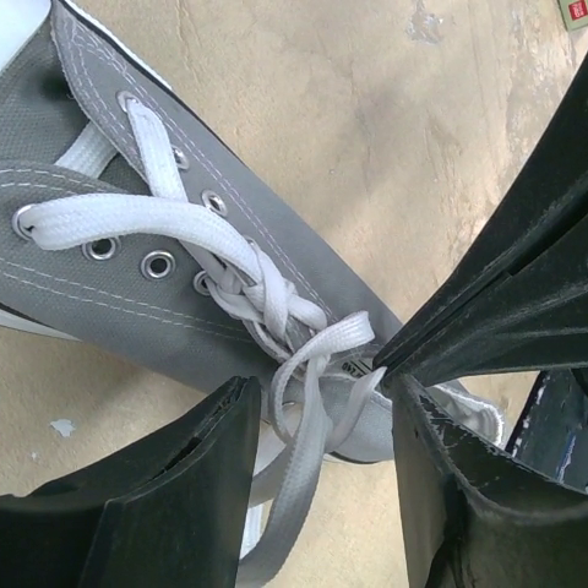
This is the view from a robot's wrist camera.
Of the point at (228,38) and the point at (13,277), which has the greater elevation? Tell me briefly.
Of the point at (228,38) and the point at (13,277), the point at (13,277) is higher.
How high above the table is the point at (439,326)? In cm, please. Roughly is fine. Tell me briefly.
Relative to the table, the height of the point at (439,326) is 9 cm.
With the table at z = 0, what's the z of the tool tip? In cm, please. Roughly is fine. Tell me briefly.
The tool tip's height over the table is 7 cm.
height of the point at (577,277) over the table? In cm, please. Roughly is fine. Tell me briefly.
Measured up from the table, the point at (577,277) is at 13 cm.
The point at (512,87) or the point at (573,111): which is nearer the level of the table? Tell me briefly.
The one that's lower is the point at (512,87).
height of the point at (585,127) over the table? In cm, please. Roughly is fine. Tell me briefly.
Relative to the table, the height of the point at (585,127) is 13 cm.
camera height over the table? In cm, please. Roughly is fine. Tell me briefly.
The camera is 18 cm above the table.
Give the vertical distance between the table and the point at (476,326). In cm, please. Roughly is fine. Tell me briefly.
Relative to the table, the height of the point at (476,326) is 10 cm.
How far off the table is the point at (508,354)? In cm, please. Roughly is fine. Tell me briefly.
Relative to the table, the height of the point at (508,354) is 9 cm.
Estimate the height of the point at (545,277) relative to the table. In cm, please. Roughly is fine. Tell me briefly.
The point at (545,277) is 12 cm above the table.
